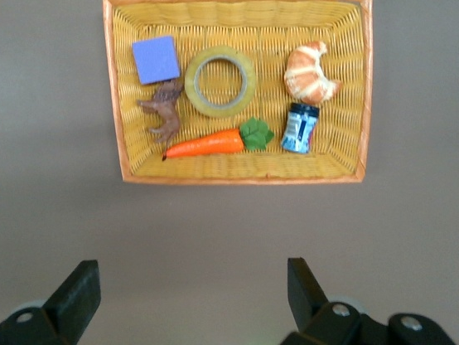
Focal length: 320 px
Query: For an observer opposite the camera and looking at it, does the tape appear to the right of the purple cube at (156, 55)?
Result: No
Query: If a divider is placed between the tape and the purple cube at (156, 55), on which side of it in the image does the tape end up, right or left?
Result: Right
